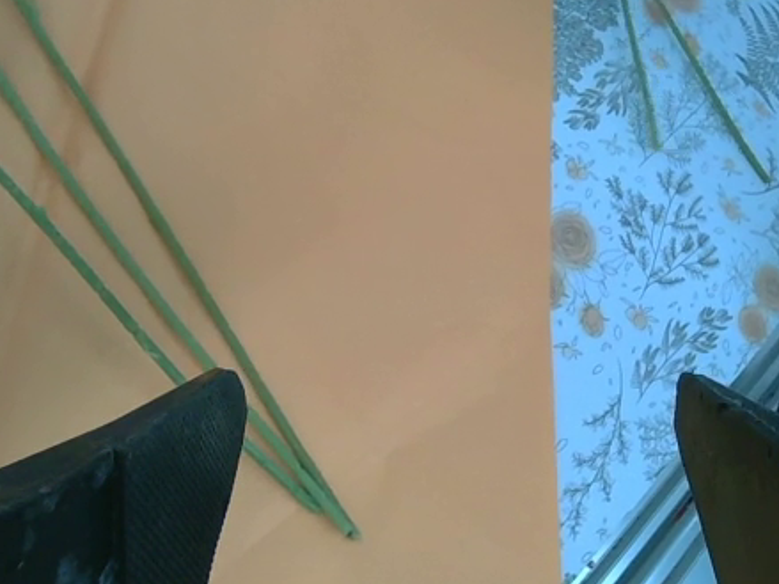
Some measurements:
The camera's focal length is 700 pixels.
Q: What's the camera's distance to the green stem seen at (157, 350)? A rough figure will do. Tell me briefly.
A: 32 centimetres or so.
Q: what depth is the paper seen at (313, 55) at
A rough figure will do. Answer in a sentence.
A: The paper sits about 41 centimetres away.
Q: The gripper must shift which way to line up with the paper, left or right? Tell me briefly.
A: Left, as far as I can tell.
Q: Relative to my fingertips, how far to the side is the green stem seen at (157, 350)? A rough figure will do. Tell me briefly.
A: 14 centimetres left, approximately.
